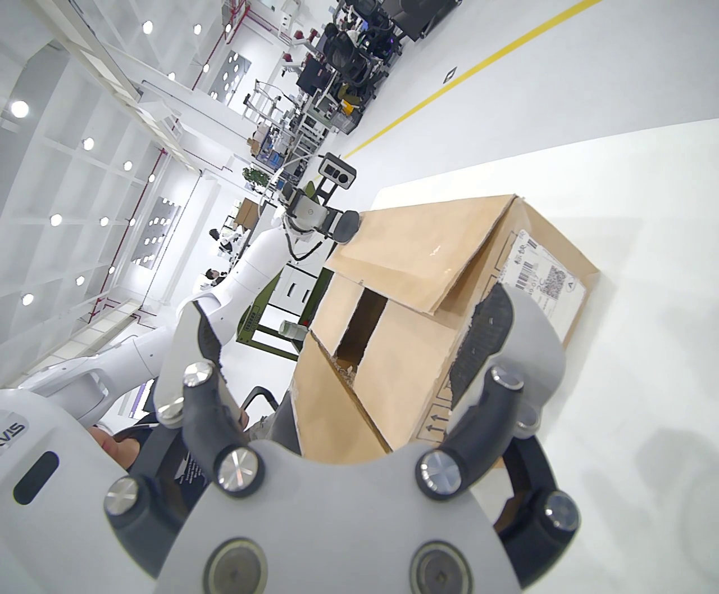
Check which of pixel (628, 428) and pixel (555, 77) is farther from the camera.

Pixel (555, 77)

I'd like to know the distance between the box @ (405, 337) and pixel (214, 421).

20.8 cm

What's the z-distance of the box @ (405, 337) from the camera?

25.5 cm

Let me know the depth of pixel (214, 421).

6.6 cm

How far is pixel (624, 379) from pixel (489, 26)?

291.2 cm

Of the two, pixel (100, 55) and pixel (489, 26), which one is farther back?

Pixel (100, 55)

Tell me the distance from the camera to pixel (624, 379).

22.0 cm

